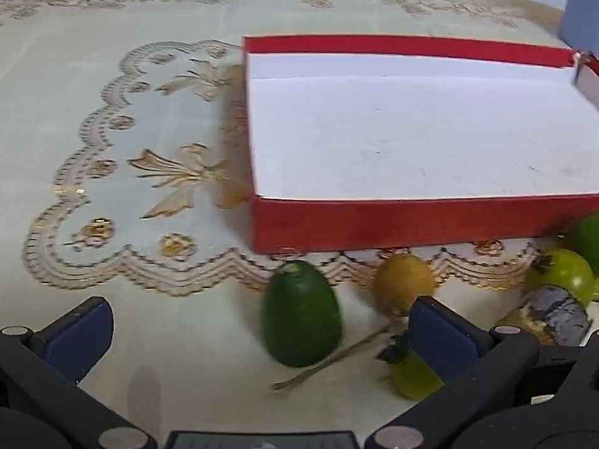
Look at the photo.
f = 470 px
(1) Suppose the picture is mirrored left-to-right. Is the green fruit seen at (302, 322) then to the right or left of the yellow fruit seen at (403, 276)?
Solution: right
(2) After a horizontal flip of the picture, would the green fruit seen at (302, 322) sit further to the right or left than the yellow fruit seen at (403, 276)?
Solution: right
